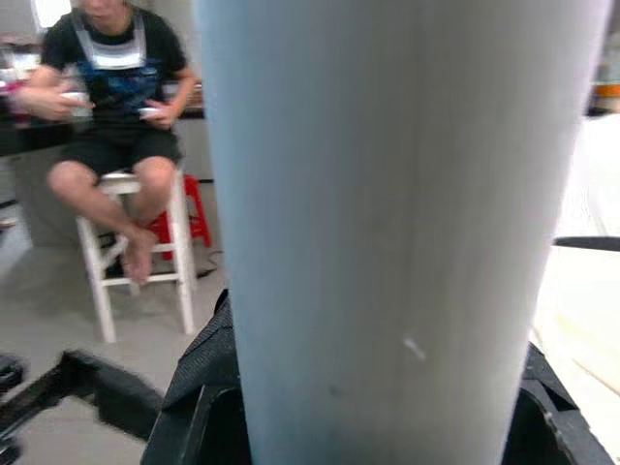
In the actual world, the surface at 345,271 is how far from the surface at 293,268? Tell me briefly. That's roughly 7 mm.
In the actual world, the surface at 343,354 is how far from the surface at 466,315? Tell me briefly. That's roughly 18 mm.
In the actual world, the surface at 500,122 is how far from the surface at 408,100? Tell me briefly. That's roughly 11 mm.
depth from camera for the surface at 466,315
Tell me briefly. Approximately 53 mm.
Guess how far the surface at 286,124 is from the lens. Tell me briefly. About 47 mm.
How much distance separates the camera from the surface at 500,122? Tell me briefly. Its depth is about 45 mm.
How much distance separates the camera from the surface at 345,271? Tell me briefly. Around 51 mm.
